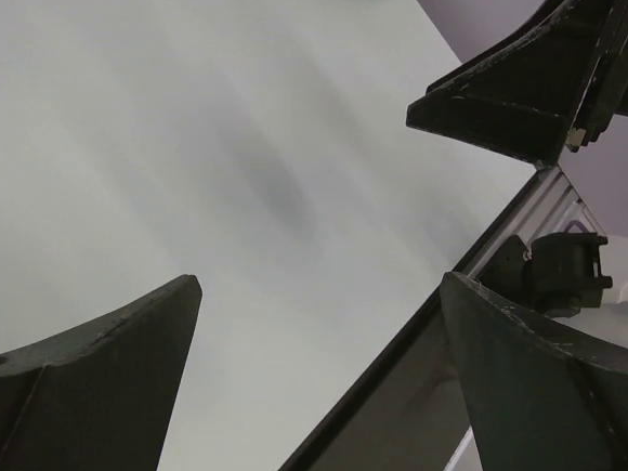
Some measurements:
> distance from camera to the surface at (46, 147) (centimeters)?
36.6 centimeters
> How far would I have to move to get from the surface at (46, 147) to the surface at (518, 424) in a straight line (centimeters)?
40.6 centimeters
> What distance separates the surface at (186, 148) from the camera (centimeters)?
42.8 centimeters
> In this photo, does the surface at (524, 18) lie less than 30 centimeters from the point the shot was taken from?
No
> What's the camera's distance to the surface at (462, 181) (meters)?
0.607 meters
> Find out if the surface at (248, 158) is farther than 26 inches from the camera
No
